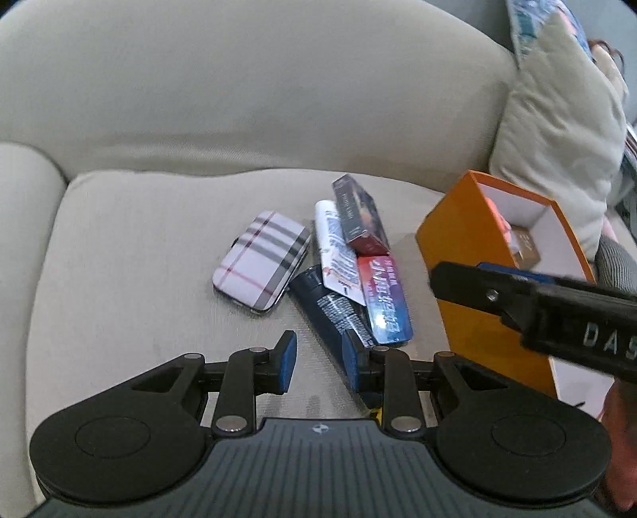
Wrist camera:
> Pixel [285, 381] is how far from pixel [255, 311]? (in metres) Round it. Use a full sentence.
Measured in 3D, the distance from pixel [255, 311] to pixel [285, 381] is 0.15 m.
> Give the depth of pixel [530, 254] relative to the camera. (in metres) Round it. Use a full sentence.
Measured from the camera, pixel [530, 254] is 0.35 m away.
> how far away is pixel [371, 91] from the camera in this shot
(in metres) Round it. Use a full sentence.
Pixel [371, 91] lies at roughly 0.33 m from the camera.
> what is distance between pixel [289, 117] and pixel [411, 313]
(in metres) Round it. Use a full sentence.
The straight-line distance between pixel [289, 117] and pixel [411, 313] is 0.27 m.
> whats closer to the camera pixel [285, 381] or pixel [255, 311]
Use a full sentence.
Looking at pixel [285, 381] and pixel [255, 311], what sits nearer the lens is pixel [285, 381].
